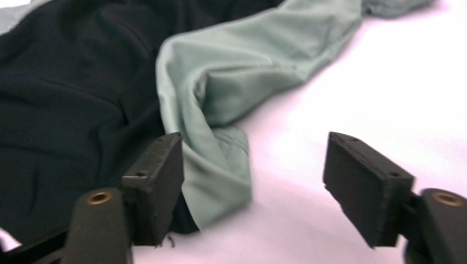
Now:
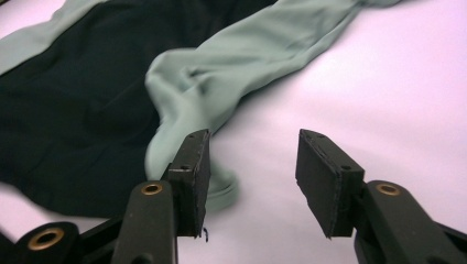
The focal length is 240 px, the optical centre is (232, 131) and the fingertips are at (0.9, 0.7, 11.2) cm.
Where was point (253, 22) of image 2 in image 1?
[257, 24]
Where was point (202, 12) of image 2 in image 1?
[196, 6]
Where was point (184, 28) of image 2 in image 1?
[175, 18]
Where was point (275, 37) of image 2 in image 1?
[278, 44]
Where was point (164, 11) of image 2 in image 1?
[154, 0]
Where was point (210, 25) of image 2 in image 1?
[204, 23]
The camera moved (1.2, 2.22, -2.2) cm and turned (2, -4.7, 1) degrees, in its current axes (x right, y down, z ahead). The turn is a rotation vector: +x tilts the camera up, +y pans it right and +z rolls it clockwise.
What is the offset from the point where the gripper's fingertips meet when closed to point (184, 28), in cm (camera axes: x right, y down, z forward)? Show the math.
Same point in image 1: (175, 18)
Lens distortion: too large to triangulate
Depth by eye ~ 23.6 cm
Right of the camera ~ -4.8 cm
Down from the camera ~ -10.3 cm
Offset = (right, down, depth) - fingertips = (-4.8, -10.3, 23.6) - (0.9, 0.7, 11.2) = (-5.7, -11.0, 12.4) cm
Between the fingers? no
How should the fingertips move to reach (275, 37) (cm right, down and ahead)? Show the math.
Same point in image 1: (278, 44)
Lens distortion: small
Corrected for the turn = (278, 44) rotated by (-2, 4.7, -1) degrees = (297, 51)
Shift in x = 297 - 275 = 22 px
Pixels from centre = 297 - 232 = 65 px
Depth = (focal length * move right - pixels from centre * move ahead) / shift = (240 * 1.2 - 65 * (-2.2)) / 22 = (288 - (-143)) / 22 = 431 / 22 = 19.6 cm
Right of the camera = (x - centre x) * depth / focal length = (275 - 232) * 19.6 / 240 = 3.5 cm
Down from the camera = (y - centre y) * depth / focal length = (37 - 131) * 19.6 / 240 = -7.7 cm
Offset = (right, down, depth) - fingertips = (3.5, -7.7, 19.6) - (0.9, 0.7, 11.2) = (2.6, -8.4, 8.4) cm
Between the fingers? no
